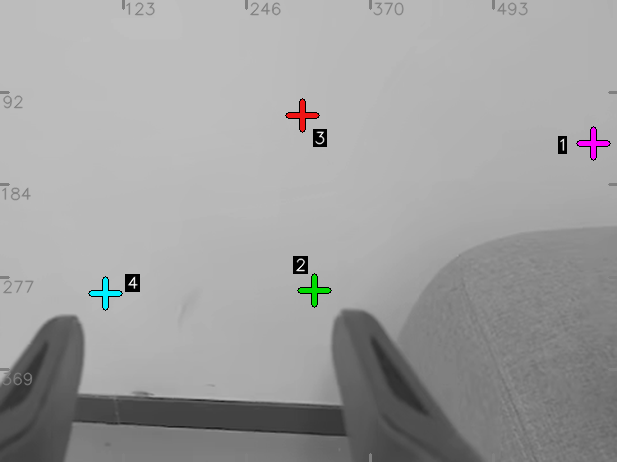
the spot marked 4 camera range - 65.4 cm
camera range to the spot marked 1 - 58.4 cm
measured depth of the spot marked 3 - 56.9 cm
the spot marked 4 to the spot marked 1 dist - 46.8 cm
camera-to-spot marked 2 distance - 65.3 cm
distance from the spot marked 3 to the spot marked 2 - 17.9 cm
